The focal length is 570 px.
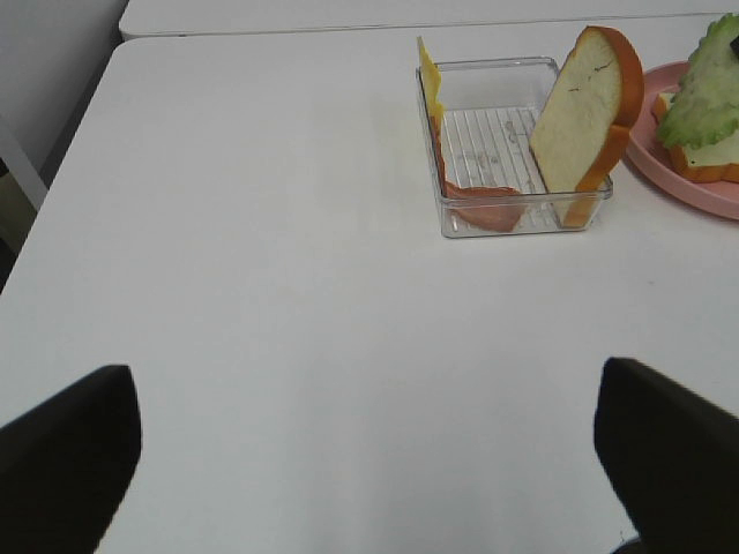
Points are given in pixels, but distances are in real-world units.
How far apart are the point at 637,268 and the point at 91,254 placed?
439 millimetres

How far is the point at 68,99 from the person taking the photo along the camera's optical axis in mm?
635

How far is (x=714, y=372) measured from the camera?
1.287 ft

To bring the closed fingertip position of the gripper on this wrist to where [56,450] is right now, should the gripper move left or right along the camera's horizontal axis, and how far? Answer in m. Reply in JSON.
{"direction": "left", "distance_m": 0.049}

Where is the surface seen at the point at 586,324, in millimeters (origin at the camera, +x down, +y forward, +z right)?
(54, 419, 160)

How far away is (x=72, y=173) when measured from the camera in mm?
535

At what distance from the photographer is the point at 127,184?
1.724ft

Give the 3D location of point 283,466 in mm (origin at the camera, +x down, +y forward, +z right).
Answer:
(134, 356, -52)

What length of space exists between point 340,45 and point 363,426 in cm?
46.6

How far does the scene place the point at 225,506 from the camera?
1.121 feet

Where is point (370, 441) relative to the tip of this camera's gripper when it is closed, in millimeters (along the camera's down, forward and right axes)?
(90, 244, 2)

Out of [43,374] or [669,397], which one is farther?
[43,374]

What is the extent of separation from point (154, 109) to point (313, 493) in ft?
1.420

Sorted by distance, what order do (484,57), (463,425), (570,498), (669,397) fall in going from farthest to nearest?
(484,57) → (463,425) → (570,498) → (669,397)

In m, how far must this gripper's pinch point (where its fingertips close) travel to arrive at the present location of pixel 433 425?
0.266

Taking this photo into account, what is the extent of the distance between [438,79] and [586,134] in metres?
0.138

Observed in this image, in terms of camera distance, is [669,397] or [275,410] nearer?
[669,397]

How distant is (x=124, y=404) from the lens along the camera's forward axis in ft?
0.371

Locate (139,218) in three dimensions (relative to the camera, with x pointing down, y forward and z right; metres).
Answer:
(-0.029, 0.496, -0.198)

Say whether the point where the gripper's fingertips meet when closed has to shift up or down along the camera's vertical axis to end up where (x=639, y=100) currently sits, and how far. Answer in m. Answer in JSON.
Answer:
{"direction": "up", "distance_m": 0.135}

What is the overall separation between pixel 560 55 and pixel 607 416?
0.609m

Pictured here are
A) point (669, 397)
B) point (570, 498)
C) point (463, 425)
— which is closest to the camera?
point (669, 397)

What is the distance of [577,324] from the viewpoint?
0.419 meters

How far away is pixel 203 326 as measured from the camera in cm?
42.4

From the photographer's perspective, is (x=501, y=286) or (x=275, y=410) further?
(x=501, y=286)

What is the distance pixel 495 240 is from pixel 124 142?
0.370 metres

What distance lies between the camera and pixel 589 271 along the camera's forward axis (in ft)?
1.477
